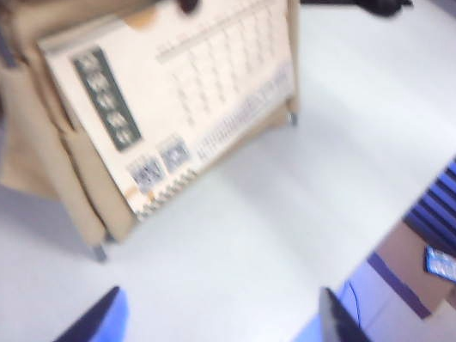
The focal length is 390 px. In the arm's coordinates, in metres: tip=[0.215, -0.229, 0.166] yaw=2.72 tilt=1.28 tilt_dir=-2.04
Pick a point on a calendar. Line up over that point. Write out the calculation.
Calendar: at (171, 84)
Going straight down, the gripper lands: below the picture
Offset right in the picture ≈ -0.034 m
Offset up in the picture ≈ 0.138 m
Picture right, in the arm's axes = (cos(yaw), sin(yaw)) = (cos(2.72), sin(2.72)) = (-0.912, 0.409)
Picture up, in the arm's axes = (-sin(yaw), cos(yaw)) = (-0.409, -0.912)
Move = offset right × picture right + offset up × picture up = -0.034 × (-0.912, 0.409) + 0.138 × (-0.409, -0.912) = (-0.025, -0.140) m
New position = tip + move = (0.215, -0.229) + (-0.025, -0.140) = (0.190, -0.369) m
Distance to move = √((-0.025)² + (-0.140)²) = 0.142 m
Lined up to begin with (within 0.02 m)? 0.142 ≥ 0.02, so no
